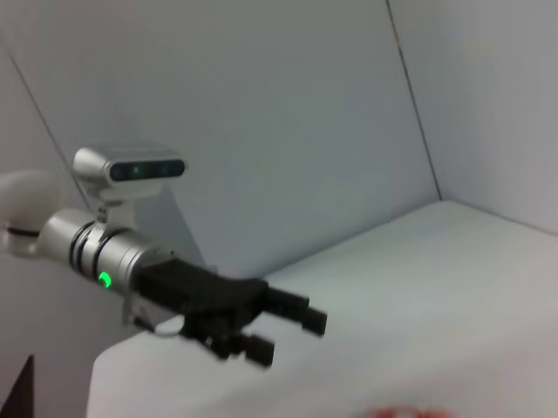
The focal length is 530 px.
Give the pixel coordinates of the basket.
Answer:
(402, 412)

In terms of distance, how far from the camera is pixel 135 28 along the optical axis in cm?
70.4

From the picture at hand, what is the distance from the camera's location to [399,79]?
809 mm

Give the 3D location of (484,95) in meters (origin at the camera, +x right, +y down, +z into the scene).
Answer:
(0.245, -0.142, 0.655)

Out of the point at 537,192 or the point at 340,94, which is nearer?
the point at 537,192

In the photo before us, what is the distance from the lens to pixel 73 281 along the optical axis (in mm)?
875

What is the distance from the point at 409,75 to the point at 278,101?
208mm

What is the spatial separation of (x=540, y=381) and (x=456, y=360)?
0.247 feet

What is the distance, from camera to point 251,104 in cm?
75.6

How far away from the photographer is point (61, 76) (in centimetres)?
70.1

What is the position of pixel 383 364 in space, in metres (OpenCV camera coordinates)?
(0.094, 0.148, 0.510)

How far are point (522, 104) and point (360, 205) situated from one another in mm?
303

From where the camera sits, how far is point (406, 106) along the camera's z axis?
2.696 feet

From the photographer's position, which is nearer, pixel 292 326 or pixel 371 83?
pixel 292 326

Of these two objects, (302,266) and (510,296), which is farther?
(302,266)

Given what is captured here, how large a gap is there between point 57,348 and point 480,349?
0.70 meters

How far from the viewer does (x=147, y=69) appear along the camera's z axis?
2.357 feet

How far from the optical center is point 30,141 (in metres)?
0.73
